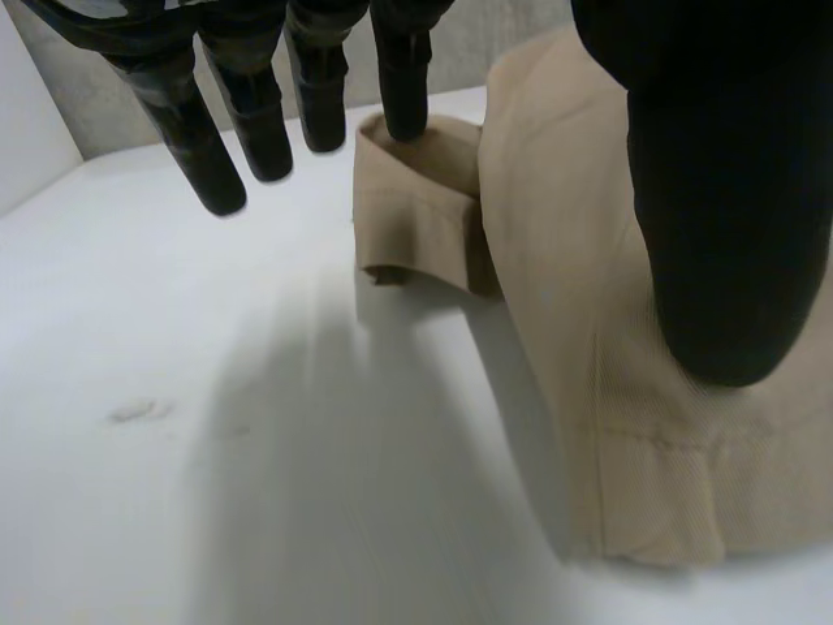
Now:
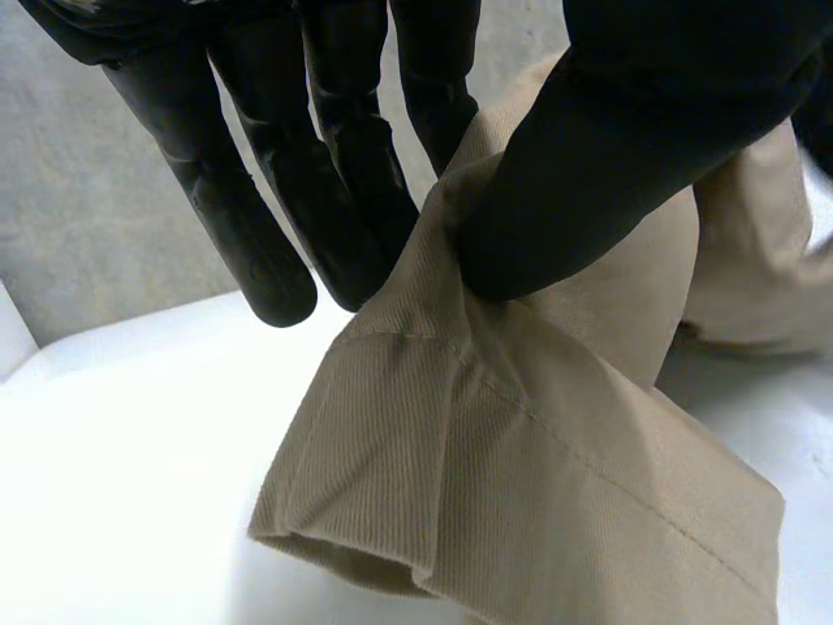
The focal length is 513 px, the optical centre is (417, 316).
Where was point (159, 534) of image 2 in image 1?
[180, 287]
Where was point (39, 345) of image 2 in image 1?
[84, 158]
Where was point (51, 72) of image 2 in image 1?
out of view
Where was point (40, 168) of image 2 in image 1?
out of view
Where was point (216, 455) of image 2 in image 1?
[239, 238]
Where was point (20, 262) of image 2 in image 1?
[62, 67]
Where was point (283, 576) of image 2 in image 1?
[288, 320]
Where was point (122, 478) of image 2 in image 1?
[151, 250]
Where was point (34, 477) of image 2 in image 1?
[74, 247]
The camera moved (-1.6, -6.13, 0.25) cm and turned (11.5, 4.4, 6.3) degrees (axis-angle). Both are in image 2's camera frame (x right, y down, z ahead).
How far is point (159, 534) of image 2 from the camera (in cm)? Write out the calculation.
Match in image 1: (180, 287)
Lens distortion: small
Without the rotation = (180, 287) rotated by (-11.5, -4.4, -6.3) degrees = (130, 421)
Parallax in y = 421 - 534 = -113 px
Pixels from centre = 421 - 316 = 105 px
Depth = (focal length × move down - pixels from centre × move ahead) / parallax = (513 × (-6.13) - 105 × 0.25) / (-113) = (-3144.69 - 26.25) / (-113) = -3170.94 / (-113) = 28.1 cm
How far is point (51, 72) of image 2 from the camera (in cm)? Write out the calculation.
Match in image 1: out of view, so can't triangulate
Estimated depth ≈ 57.4 cm
